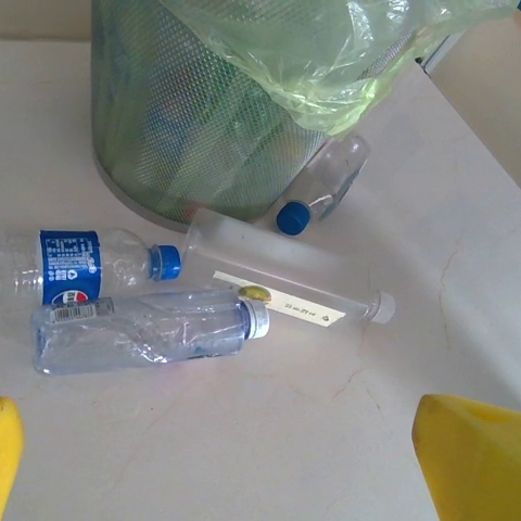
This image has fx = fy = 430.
Operator: Suppose the crushed bottle located at column 144, row 331 gets flicked horizontally so it leaves the picture as soon as possible. Does it go right or left?
Robot: left
Operator: Turning the photo 90 degrees so its right edge becomes the bottom, would the blue-labelled bottle located at column 68, row 266 be below or above the gripper?
Robot: above
Operator: Suppose a hand presses on the camera-view left side of the blue-labelled bottle located at column 68, row 266 and shoves it sideways; will the blue-labelled bottle located at column 68, row 266 go toward the gripper or away from the gripper?
Robot: toward the gripper
